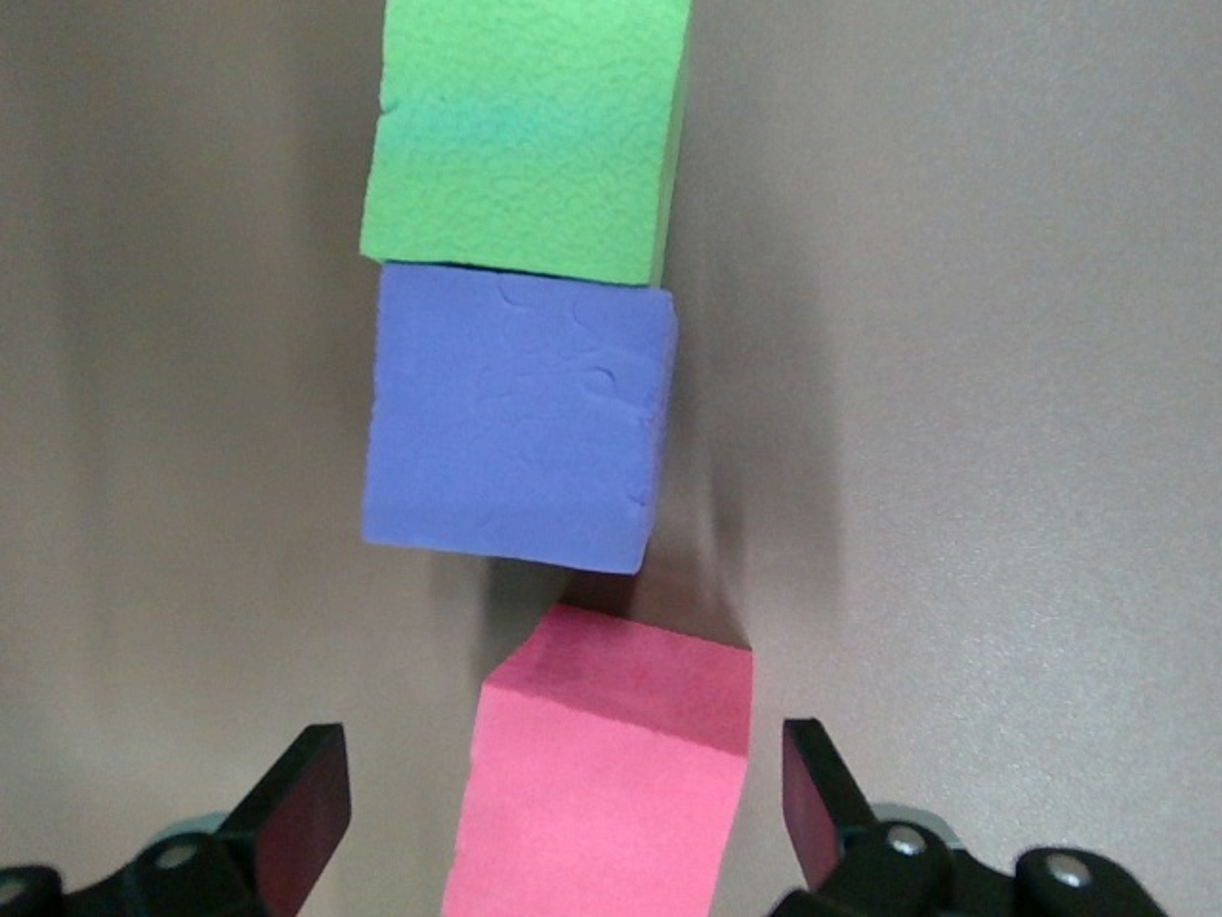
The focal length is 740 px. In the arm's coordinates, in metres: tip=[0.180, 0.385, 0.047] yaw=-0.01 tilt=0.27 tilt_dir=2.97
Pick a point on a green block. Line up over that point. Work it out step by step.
Green block: pixel (527, 132)
Going straight down, the gripper lands at: (566, 730)
Gap right in the picture ≈ -0.002 m
Gap up in the picture ≈ 0.126 m
Picture right, in the arm's axes = (cos(yaw), sin(yaw)) = (cos(-0.01), sin(-0.01)) = (1.000, -0.010)
Picture up, in the arm's axes = (-sin(yaw), cos(yaw)) = (0.010, 1.000)
Move = gap right × picture right + gap up × picture up = -0.002 × (1.000, -0.010) + 0.126 × (0.010, 1.000) = (-0.001, 0.126) m
Goal = tip + move = (0.180, 0.385) + (-0.001, 0.126) = (0.179, 0.511) m
Length of the move = √((-0.001)² + 0.126²) = 0.126 m
Lined up already (within 0.02 m)? 0.126 ≥ 0.02, so no
